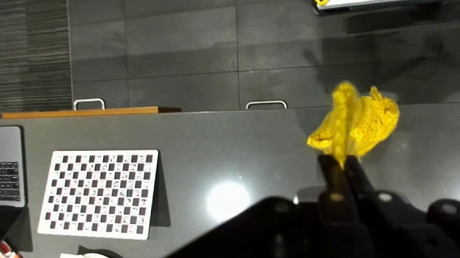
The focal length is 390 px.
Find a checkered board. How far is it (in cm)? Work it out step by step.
Location: (98, 196)
Edges: (95, 237), (100, 150)
Size in the image = sqrt((100 - 95)^2 + (237 - 150)^2) = 87 px
True size ≈ 20.4 cm
Distance from the camera = focal length * true size / size in the image = 390 * 20.4 / 87 = 91.4 cm
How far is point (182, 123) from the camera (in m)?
0.888
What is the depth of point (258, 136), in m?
0.836
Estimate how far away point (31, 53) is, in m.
2.170
